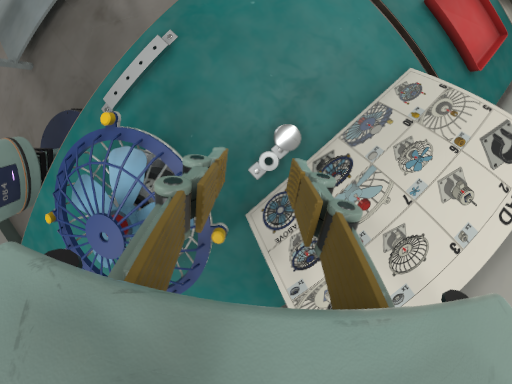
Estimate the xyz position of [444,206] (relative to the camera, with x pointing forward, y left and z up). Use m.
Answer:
(0.223, -0.221, -0.017)

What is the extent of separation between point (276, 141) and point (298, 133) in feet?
0.125

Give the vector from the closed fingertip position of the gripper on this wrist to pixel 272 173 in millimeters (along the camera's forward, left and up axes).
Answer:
(213, -27, 21)

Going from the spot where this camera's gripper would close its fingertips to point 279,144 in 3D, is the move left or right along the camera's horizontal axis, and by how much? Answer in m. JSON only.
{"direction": "right", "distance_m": 0.036}

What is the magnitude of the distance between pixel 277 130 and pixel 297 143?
0.126 ft

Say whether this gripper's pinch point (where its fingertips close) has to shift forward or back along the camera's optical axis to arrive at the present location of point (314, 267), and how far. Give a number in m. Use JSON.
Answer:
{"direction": "forward", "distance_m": 0.098}

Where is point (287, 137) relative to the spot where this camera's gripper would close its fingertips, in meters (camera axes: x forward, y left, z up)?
(0.180, -0.049, 0.076)

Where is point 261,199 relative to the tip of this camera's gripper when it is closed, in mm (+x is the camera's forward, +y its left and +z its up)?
(226, -8, -24)

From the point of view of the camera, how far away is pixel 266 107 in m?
0.384

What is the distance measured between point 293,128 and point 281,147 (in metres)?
0.037

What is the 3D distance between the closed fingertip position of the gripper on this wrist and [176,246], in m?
0.104

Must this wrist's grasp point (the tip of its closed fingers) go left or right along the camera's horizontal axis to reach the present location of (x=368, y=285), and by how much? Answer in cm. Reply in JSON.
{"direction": "right", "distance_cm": 3.7}

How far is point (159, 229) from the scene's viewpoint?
0.085 metres

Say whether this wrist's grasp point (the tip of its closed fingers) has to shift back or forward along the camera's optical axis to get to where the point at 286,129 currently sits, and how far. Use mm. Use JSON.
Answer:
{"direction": "forward", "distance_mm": 177}

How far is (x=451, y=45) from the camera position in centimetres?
32.8

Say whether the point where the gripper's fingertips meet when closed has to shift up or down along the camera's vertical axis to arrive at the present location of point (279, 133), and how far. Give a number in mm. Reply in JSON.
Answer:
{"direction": "up", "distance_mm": 82}

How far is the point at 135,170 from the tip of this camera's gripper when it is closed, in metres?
0.182

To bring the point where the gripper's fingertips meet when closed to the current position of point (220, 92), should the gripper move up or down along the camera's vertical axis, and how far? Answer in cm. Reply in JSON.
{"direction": "up", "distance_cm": 15.5}

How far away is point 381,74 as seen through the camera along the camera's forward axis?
36.0 cm

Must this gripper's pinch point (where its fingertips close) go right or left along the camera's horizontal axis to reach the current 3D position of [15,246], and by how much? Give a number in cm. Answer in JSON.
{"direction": "left", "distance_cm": 4.7}
